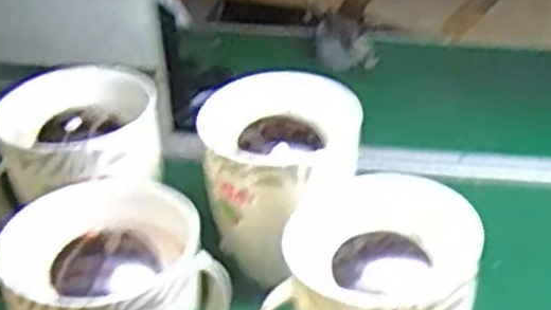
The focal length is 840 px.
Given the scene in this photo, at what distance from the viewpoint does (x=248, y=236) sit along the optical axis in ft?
2.39

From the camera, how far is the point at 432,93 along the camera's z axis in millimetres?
1120

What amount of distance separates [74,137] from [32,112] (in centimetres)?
4.8

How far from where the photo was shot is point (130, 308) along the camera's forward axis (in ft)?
1.88

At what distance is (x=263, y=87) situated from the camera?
0.74m

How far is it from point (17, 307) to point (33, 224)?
0.09 metres

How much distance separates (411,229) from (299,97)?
165 mm

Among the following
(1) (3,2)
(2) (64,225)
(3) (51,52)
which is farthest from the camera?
(3) (51,52)

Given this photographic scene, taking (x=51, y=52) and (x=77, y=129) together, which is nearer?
(x=77, y=129)

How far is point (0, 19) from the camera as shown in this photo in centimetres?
76.8

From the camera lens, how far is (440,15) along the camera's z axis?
1301 mm

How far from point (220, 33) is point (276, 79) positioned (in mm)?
347

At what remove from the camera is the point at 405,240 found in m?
0.65

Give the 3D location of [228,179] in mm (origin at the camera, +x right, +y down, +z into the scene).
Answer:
(-38, 20, 701)

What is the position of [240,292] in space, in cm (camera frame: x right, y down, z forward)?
(-3.1, 12.4, 75.9)

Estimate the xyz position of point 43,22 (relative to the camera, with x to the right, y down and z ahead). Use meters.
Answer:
(-0.210, -0.121, 0.790)

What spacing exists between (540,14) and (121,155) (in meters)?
1.00

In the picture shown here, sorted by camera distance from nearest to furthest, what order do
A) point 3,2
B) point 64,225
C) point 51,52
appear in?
point 64,225, point 3,2, point 51,52

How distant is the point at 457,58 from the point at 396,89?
0.318 ft

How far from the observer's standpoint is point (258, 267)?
74.6 cm

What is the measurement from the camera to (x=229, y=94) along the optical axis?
732mm

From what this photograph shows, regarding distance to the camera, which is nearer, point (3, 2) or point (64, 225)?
point (64, 225)
